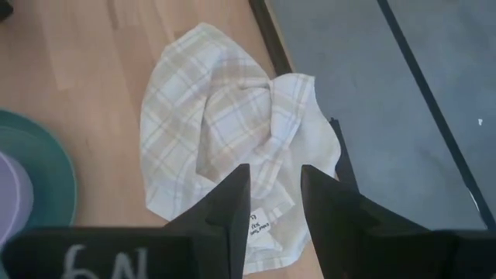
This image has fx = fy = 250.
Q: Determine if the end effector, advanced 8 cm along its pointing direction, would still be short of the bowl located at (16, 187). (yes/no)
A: yes
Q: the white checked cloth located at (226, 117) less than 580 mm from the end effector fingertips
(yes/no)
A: yes
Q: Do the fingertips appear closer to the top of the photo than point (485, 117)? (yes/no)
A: no
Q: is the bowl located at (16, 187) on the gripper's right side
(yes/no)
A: no
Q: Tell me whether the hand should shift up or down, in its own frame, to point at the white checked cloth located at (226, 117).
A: down
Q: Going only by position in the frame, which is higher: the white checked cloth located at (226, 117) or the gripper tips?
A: the white checked cloth located at (226, 117)
